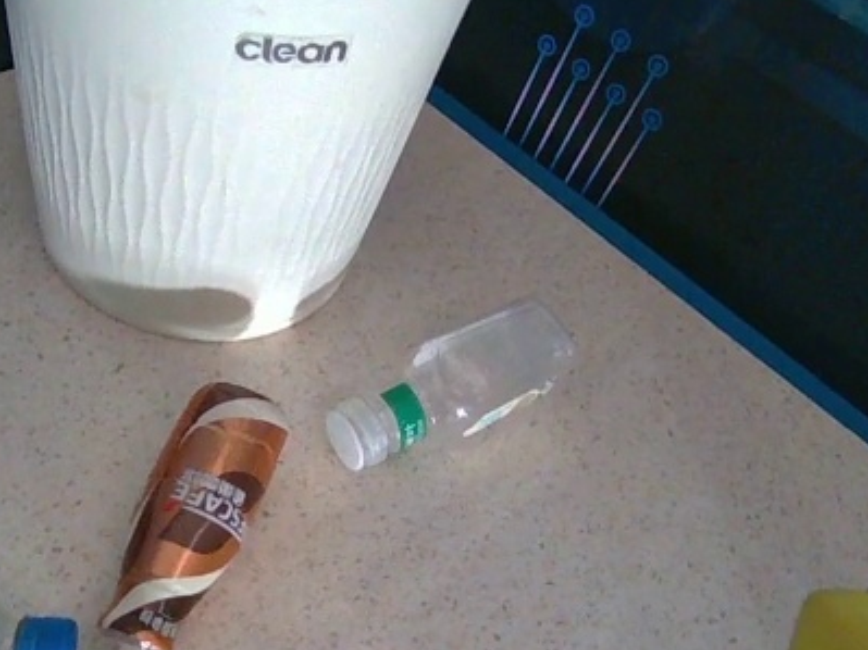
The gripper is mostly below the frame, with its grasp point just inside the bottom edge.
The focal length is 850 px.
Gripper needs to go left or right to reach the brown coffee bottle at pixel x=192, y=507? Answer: Left.
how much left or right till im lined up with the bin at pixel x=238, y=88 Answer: 6.3 cm to the left.
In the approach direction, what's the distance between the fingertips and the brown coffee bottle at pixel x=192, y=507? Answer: About 25.4 cm.
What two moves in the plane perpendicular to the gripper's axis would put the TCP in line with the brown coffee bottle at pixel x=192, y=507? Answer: 8.8 cm to the left, 19.2 cm down.
